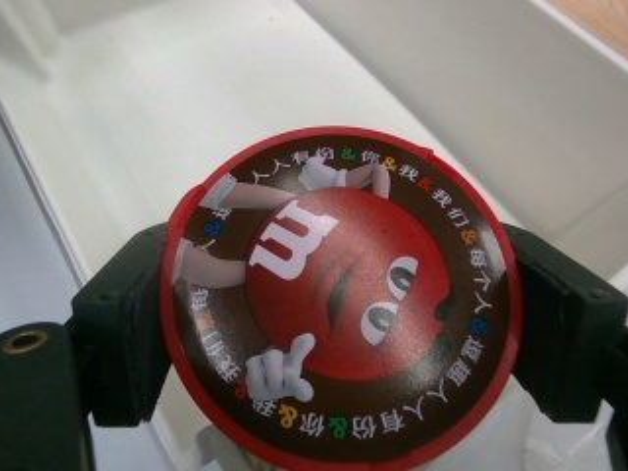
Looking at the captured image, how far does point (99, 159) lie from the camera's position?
22.1 centimetres

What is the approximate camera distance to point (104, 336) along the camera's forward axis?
2.57 inches

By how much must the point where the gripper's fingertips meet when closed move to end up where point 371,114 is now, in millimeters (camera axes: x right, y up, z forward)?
(27, 77, 137)

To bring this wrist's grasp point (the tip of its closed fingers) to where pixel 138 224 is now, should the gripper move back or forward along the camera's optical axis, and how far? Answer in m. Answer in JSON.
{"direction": "forward", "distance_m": 0.093}

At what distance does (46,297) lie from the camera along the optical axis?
187 mm

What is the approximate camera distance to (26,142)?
0.635 ft

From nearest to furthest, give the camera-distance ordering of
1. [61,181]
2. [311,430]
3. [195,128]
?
[311,430], [61,181], [195,128]

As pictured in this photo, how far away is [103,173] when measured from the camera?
21.7 cm

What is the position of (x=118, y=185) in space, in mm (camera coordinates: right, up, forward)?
(-100, 26, 215)

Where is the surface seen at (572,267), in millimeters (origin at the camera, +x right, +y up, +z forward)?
(47, -6, 79)

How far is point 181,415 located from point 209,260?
10.0 centimetres

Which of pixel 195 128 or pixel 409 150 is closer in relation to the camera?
pixel 409 150

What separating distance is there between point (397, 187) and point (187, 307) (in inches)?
1.82

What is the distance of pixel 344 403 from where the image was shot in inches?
2.80

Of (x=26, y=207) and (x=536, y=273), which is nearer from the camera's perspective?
(x=536, y=273)

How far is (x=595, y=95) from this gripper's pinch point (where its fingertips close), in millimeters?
139

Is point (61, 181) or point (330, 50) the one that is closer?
point (61, 181)

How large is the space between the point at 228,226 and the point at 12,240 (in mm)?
173

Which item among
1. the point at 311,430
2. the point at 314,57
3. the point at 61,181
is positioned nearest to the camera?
the point at 311,430

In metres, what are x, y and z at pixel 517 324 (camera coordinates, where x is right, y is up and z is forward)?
(0.037, -0.016, 0.078)

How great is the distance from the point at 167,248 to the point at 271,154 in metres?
0.03

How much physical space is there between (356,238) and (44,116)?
216 mm

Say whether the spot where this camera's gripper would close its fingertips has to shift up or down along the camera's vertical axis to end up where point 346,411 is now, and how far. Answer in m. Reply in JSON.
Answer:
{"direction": "down", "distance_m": 0.023}

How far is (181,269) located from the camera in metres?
0.08

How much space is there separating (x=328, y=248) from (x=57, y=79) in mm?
236

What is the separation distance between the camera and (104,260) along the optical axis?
7.19 inches

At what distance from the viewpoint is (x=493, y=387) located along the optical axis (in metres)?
0.07
